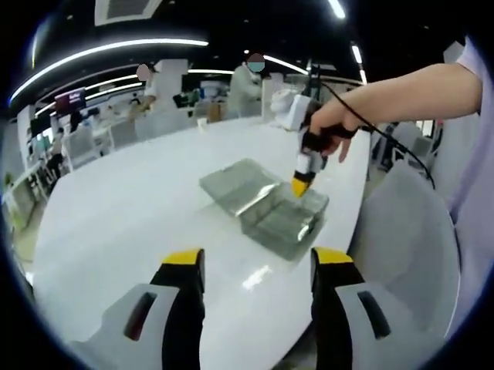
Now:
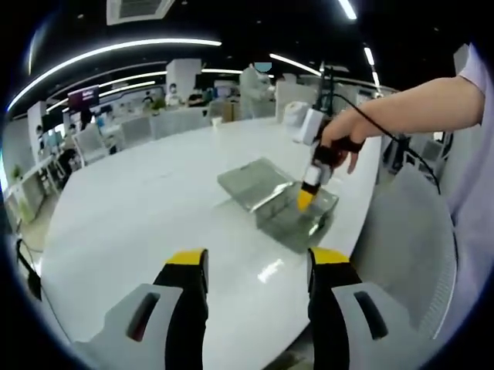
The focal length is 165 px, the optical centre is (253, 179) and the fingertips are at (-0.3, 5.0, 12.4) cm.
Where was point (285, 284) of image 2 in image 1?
[276, 291]
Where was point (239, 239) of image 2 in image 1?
[225, 245]
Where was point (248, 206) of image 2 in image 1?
[233, 211]
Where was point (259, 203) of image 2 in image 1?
[244, 207]
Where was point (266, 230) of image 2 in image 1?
[252, 235]
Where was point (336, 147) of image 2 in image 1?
[325, 134]
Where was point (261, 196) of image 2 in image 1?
[246, 200]
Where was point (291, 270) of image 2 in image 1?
[280, 276]
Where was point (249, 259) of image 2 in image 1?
[237, 266]
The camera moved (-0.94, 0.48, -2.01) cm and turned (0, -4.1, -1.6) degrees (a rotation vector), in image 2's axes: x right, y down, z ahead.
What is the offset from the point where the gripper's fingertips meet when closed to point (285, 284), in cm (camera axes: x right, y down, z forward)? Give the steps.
Same point in image 1: (276, 291)
Lens distortion: too large to triangulate
Estimated depth: about 21.6 cm
Right of the camera: about 5.0 cm
Down from the camera: about 16.6 cm
Offset = (right, down, depth) - fingertips = (5.0, 16.6, 21.6) - (-0.3, 5.0, 12.4) = (5.3, 11.6, 9.2) cm
Would the fingertips close on that exact spot? no
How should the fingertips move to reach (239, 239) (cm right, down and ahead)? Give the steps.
Same point in image 1: (225, 245)
Lens distortion: small
Corrected for the turn = (225, 245) rotated by (0, 4.1, 1.6) degrees = (235, 244)
Shift in y = 244 - 239 = 5 px, too small to triangulate
Estimated depth: about 30.2 cm
Right of the camera: about -2.7 cm
Down from the camera: about 11.6 cm
Offset = (right, down, depth) - fingertips = (-2.7, 11.6, 30.2) - (-0.3, 5.0, 12.4) = (-2.4, 6.6, 17.8) cm
Would the fingertips close on that exact spot? no
